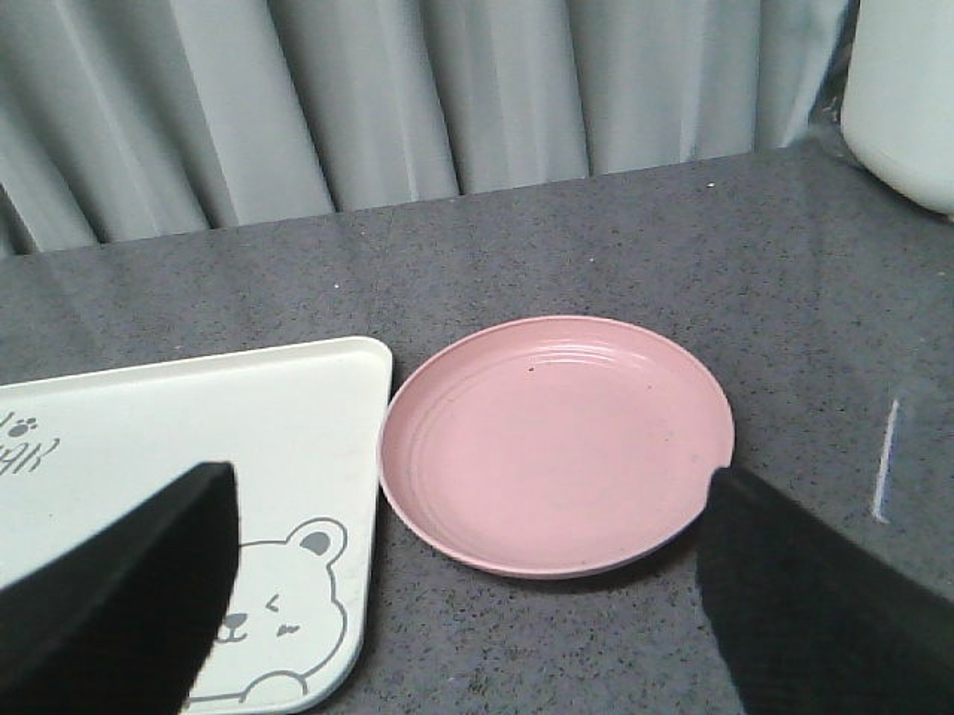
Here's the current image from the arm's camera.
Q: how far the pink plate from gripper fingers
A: The gap from the gripper tips to the pink plate is around 12.6 inches.
